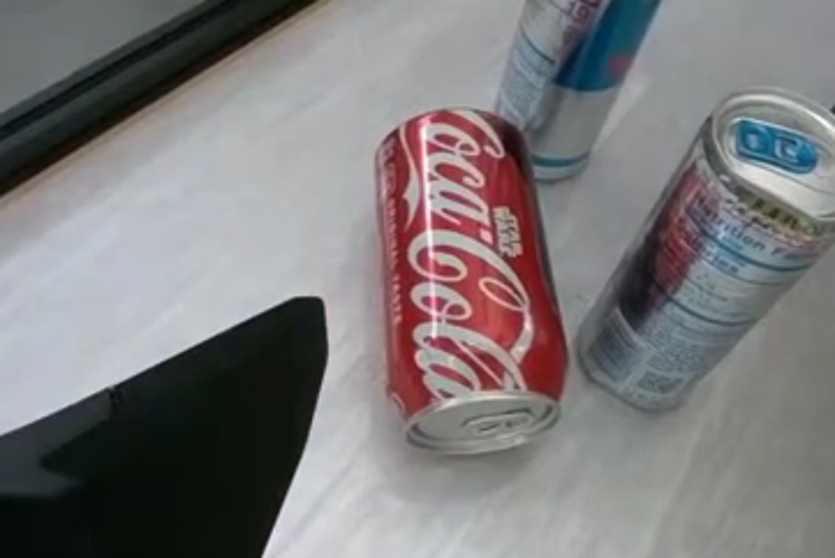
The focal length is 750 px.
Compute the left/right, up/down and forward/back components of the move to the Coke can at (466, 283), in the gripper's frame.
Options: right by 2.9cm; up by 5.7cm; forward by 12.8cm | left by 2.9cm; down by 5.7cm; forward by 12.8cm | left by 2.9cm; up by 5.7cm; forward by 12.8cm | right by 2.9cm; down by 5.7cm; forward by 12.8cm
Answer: left by 2.9cm; down by 5.7cm; forward by 12.8cm
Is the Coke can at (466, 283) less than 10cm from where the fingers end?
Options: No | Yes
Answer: No
